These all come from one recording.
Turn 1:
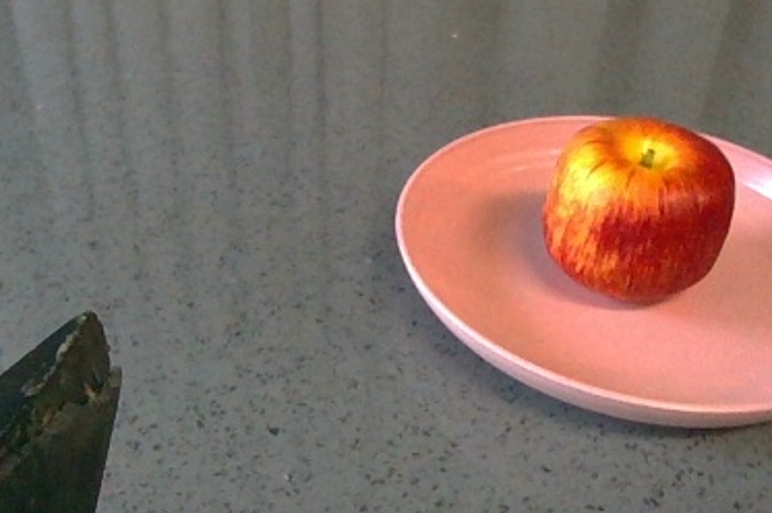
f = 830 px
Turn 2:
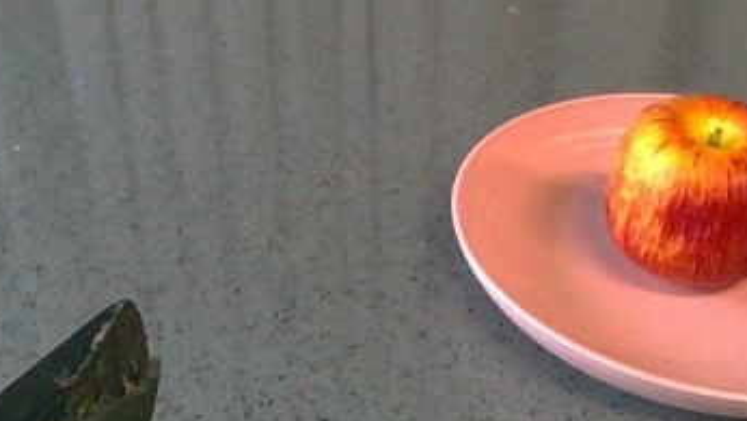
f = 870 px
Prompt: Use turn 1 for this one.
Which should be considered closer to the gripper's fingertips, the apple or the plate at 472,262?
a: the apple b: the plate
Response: a

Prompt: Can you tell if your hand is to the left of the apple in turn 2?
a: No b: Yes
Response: b

